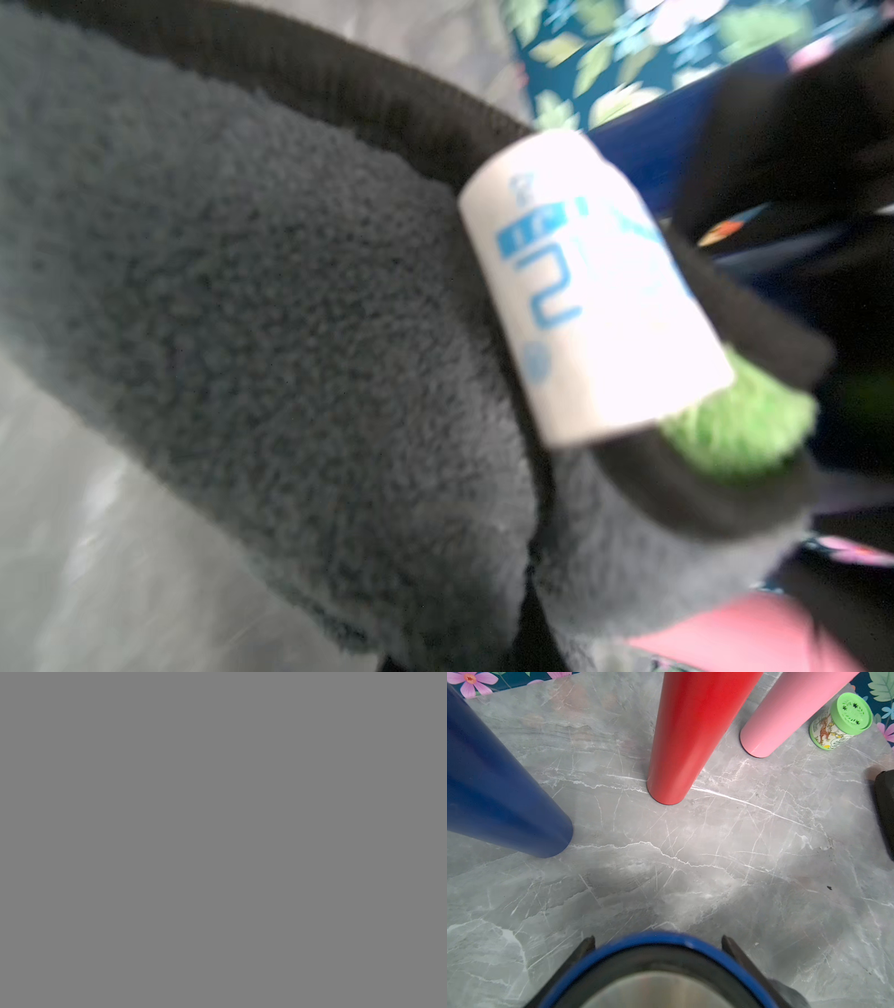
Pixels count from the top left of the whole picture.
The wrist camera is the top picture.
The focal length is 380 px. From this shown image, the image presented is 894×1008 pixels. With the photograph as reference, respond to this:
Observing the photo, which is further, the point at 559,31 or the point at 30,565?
the point at 559,31

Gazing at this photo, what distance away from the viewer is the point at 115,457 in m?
0.138

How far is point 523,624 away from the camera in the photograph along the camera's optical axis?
2.63 inches

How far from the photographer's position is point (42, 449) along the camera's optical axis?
125 millimetres

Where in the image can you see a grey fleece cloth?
(232, 279)

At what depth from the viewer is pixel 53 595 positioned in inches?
4.87

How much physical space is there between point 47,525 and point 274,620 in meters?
0.092

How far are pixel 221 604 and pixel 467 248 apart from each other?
0.177 metres

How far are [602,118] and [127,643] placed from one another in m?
0.536

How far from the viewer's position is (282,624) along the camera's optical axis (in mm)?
174

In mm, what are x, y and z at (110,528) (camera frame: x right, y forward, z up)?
(-116, 135, -61)

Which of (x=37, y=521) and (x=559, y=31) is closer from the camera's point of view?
(x=37, y=521)

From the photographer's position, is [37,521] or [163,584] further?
[163,584]

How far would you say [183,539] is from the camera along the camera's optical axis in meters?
0.150

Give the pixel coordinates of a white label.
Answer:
[593,285]

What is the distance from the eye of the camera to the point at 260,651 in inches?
6.54

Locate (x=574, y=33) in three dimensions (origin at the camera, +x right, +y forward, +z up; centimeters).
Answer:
(14.7, 42.0, 32.5)

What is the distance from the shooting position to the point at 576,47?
42.3 cm
